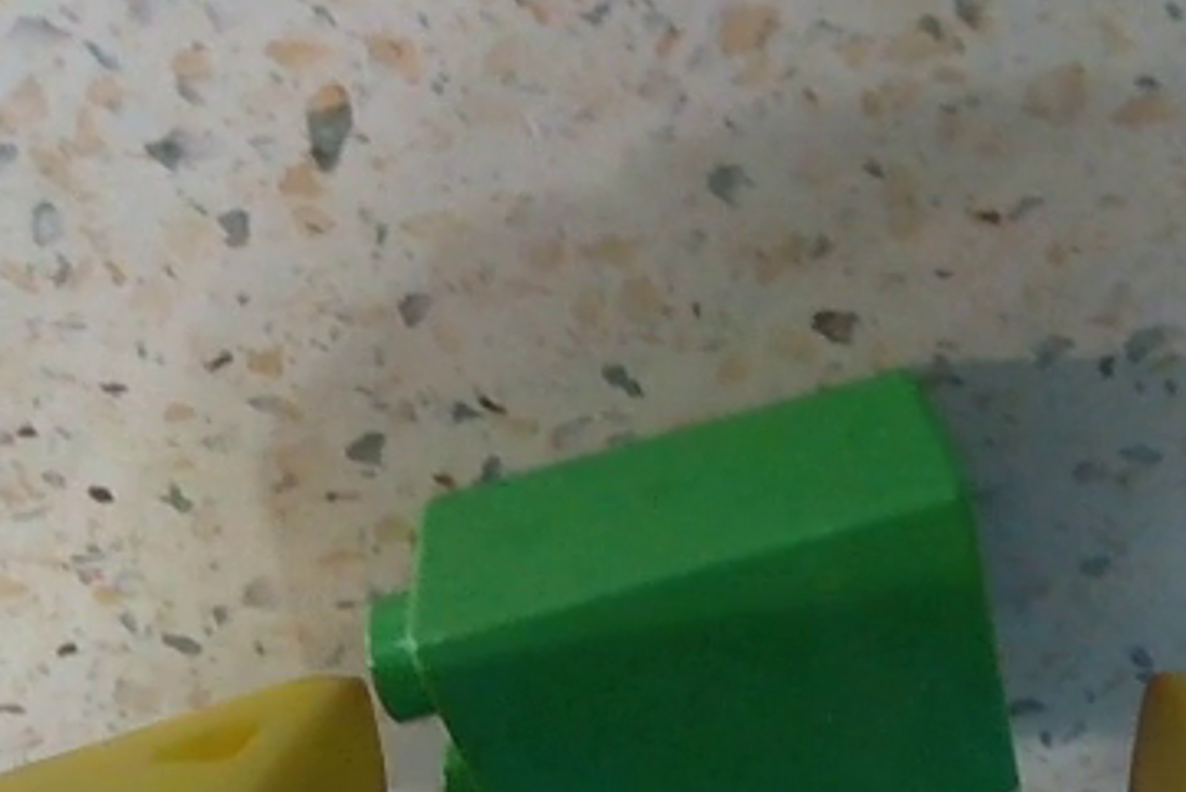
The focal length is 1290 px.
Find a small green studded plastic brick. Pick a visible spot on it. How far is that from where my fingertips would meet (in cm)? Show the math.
Where the fingertips would meet: at (756, 740), depth ≈ 9.3 cm
Small green studded plastic brick: at (701, 645), depth ≈ 8.7 cm
Forward = object depth - fingertip depth = 8.7 - 9.3 = -0.6 cm
Right of the fingertips ≈ -0.4 cm
Down from the fingertips ≈ -0.9 cm
Distance = √(forward² + right² + down²) = √((-0.6)² + (-0.4)² + (-0.9)²) = 1.2 cm
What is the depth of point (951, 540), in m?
0.085
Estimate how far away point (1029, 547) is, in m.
0.107
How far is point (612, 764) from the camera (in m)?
0.091
